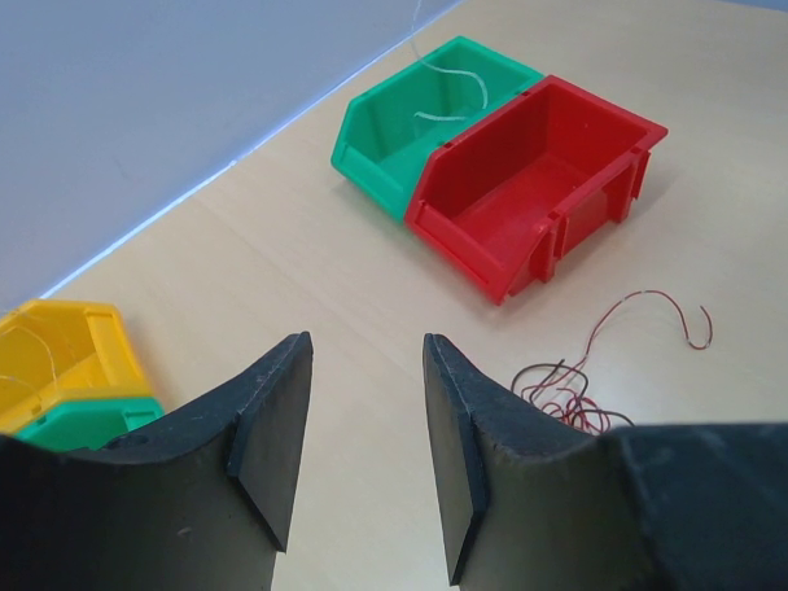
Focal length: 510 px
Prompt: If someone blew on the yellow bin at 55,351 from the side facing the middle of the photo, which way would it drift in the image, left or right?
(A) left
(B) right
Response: (A) left

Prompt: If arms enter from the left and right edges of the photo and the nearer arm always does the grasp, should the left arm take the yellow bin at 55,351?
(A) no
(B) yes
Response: (B) yes

